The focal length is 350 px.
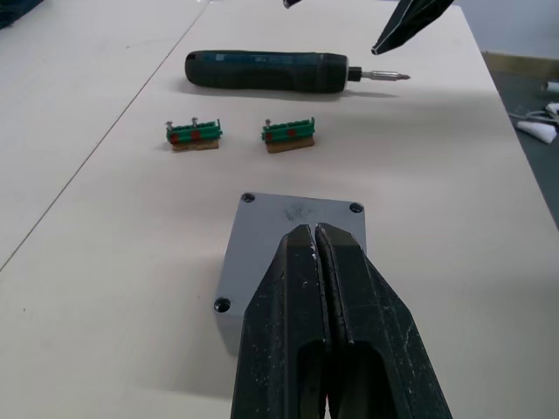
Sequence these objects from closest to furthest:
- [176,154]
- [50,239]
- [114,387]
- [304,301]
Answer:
[304,301] → [114,387] → [50,239] → [176,154]

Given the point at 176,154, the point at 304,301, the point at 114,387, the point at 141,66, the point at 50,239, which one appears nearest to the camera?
the point at 304,301

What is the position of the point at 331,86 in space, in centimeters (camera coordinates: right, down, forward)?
(5.5, -12.7, 36.0)

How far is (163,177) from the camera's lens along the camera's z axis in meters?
0.29

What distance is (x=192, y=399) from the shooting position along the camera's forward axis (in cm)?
18.0

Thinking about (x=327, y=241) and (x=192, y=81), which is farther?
(x=192, y=81)

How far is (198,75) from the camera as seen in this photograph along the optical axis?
0.36m

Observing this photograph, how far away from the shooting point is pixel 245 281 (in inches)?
6.48

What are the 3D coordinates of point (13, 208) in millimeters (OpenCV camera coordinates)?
(-214, 0, 272)

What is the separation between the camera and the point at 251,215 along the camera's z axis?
0.631 feet

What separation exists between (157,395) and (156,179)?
169 mm

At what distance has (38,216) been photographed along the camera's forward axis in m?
0.27

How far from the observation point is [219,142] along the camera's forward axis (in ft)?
1.05

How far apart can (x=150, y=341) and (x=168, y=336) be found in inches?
0.41

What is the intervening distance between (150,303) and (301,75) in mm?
261

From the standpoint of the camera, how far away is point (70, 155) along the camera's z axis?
1.017 feet

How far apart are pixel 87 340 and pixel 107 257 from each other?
0.193ft

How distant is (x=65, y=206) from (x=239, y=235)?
0.17 meters

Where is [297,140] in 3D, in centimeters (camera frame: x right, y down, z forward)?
(1.6, -6.3, 31.7)

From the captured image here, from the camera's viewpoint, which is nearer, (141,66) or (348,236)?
(348,236)

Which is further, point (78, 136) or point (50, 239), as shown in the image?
point (78, 136)

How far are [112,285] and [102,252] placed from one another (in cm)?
3.0

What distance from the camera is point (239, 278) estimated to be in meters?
0.17
